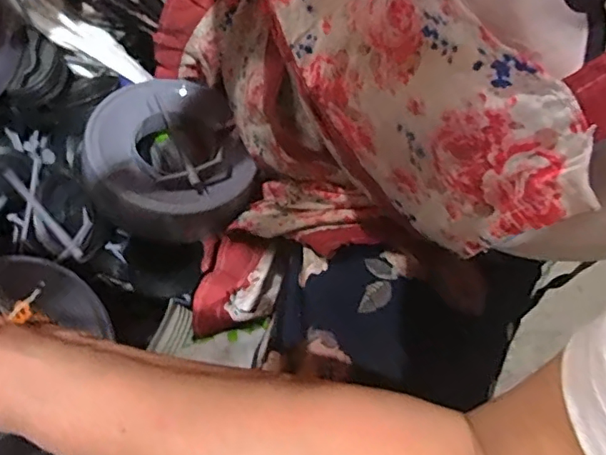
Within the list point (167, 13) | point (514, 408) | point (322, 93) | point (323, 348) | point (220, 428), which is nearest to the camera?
point (220, 428)

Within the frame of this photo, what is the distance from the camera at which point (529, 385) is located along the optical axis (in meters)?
0.236

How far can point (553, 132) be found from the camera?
0.594ft

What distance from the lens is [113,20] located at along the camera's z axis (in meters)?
0.528

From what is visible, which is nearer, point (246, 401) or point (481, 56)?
point (481, 56)

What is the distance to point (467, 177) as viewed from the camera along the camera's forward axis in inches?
8.71

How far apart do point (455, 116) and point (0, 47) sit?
0.417m

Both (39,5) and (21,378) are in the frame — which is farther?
(39,5)

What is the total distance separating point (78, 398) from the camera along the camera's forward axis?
19.2 cm

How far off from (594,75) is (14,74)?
470 mm

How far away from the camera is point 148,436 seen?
19.6 cm

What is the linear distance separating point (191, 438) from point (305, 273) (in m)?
0.191

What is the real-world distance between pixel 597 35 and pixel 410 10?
64 millimetres

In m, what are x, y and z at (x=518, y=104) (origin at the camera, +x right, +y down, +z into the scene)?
(0.067, -0.040, 0.182)

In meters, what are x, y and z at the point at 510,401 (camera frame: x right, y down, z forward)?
(0.082, 0.070, 0.237)

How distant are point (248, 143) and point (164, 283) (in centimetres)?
14.6

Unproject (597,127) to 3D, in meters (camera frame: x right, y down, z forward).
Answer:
(0.084, -0.030, 0.169)

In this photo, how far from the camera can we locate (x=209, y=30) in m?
0.459

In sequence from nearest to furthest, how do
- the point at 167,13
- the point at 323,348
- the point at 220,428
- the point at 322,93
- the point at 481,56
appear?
the point at 481,56 < the point at 220,428 < the point at 322,93 < the point at 323,348 < the point at 167,13

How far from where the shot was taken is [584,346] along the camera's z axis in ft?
0.644

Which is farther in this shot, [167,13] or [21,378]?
[167,13]

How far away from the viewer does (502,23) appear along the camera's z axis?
0.180 metres

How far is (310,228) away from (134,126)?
18.5 centimetres
